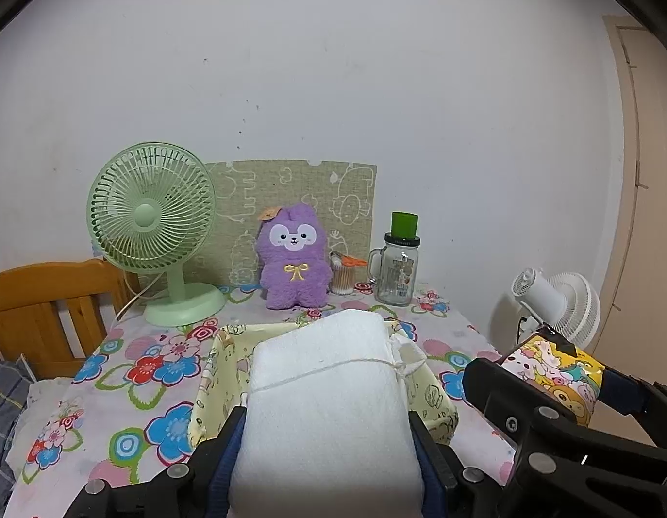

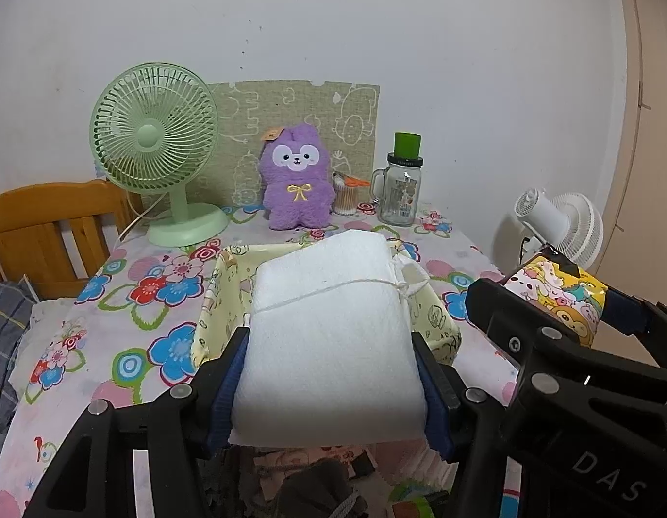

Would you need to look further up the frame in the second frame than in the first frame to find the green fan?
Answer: yes
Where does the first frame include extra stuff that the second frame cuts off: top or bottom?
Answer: top
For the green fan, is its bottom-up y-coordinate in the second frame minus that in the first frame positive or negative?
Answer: positive
